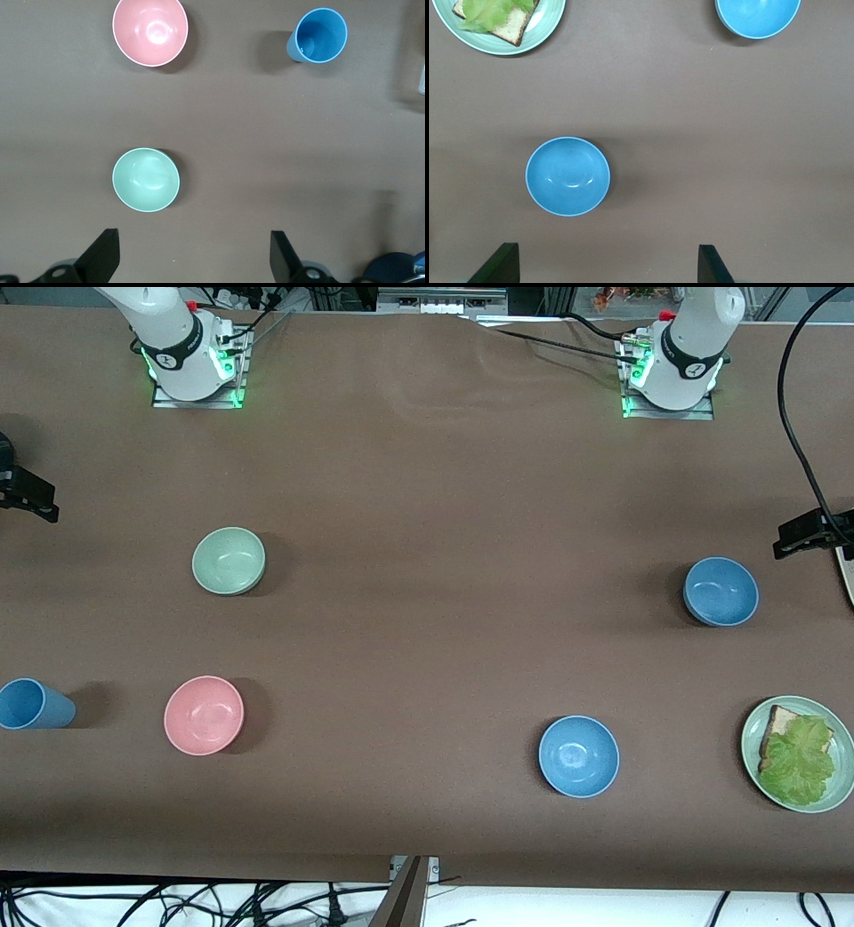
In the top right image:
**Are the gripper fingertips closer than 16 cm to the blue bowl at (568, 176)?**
nope

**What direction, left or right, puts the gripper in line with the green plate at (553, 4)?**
left

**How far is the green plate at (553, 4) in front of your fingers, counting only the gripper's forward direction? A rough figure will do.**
around 0.33 m

